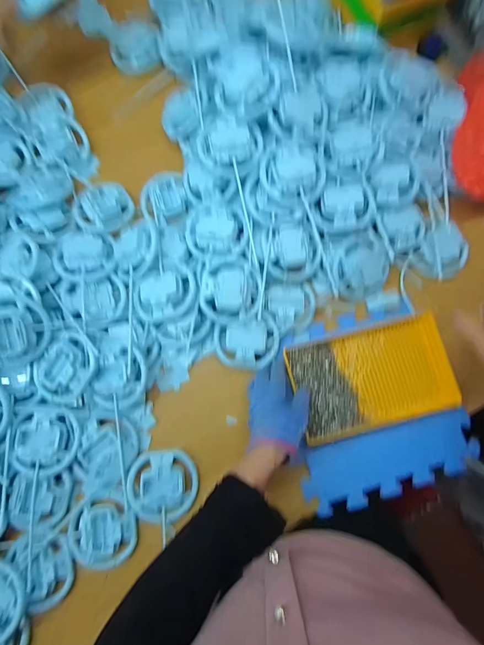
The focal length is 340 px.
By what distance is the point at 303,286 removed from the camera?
574 millimetres

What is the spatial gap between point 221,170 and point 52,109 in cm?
35.9

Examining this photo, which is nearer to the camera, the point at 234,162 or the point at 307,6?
the point at 234,162

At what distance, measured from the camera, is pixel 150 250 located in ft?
1.719

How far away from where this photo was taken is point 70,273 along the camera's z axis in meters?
0.549

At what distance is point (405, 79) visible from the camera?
22.68 inches

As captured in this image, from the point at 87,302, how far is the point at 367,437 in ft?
1.625

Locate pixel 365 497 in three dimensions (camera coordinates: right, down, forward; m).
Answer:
(0.194, 0.276, 0.533)

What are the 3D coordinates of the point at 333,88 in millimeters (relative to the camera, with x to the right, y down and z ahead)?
(150, -383, 553)

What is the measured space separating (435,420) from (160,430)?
1.451ft

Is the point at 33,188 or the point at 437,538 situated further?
the point at 437,538

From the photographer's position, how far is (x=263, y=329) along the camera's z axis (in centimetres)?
53.6

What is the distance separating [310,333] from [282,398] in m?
0.133

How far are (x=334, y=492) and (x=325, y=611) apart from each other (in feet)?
0.981

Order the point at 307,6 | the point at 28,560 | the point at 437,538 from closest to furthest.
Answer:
the point at 28,560
the point at 307,6
the point at 437,538

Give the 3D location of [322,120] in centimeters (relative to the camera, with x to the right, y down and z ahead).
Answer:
(12.8, -32.3, 54.1)

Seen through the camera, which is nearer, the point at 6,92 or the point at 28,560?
the point at 28,560

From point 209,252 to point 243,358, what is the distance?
0.179 metres

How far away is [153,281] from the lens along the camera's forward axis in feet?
1.692

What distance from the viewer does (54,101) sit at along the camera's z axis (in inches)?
24.73

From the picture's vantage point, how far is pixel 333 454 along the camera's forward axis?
0.538m

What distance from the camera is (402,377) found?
0.547 metres

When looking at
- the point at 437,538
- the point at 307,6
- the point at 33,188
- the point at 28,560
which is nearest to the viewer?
the point at 28,560
